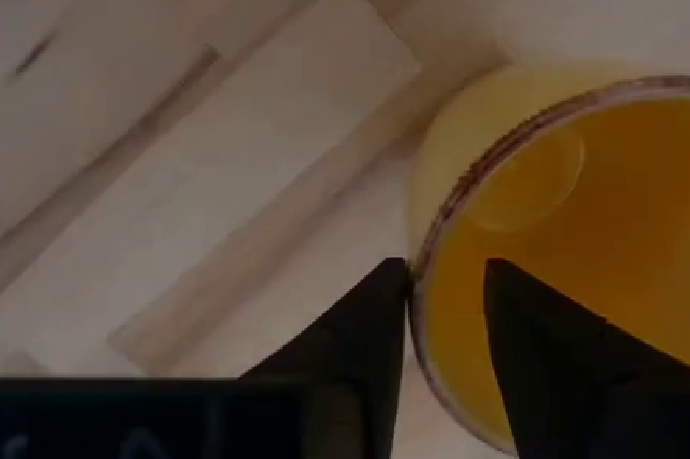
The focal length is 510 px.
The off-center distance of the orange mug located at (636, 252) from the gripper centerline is 5.8 centimetres to the right.
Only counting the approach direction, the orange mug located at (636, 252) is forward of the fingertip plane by 3.8 centimetres.
